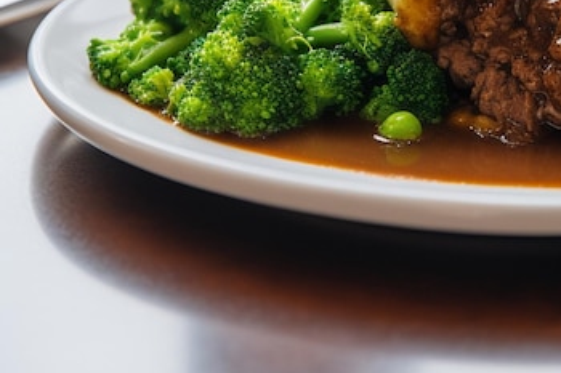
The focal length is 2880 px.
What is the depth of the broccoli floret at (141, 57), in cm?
71.6
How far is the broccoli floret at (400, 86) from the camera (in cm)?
70.5
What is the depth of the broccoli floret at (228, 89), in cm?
69.5
